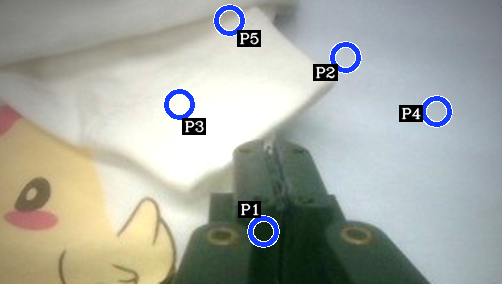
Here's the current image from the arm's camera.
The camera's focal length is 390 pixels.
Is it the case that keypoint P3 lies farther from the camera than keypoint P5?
No.
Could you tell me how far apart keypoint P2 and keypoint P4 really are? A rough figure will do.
Approximately 0.04 m.
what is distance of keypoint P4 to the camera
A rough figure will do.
Approximately 0.14 m.
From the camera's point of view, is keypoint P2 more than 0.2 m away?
No.
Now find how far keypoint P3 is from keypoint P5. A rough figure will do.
Approximately 0.04 m.
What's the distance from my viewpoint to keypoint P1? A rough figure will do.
Approximately 0.08 m.
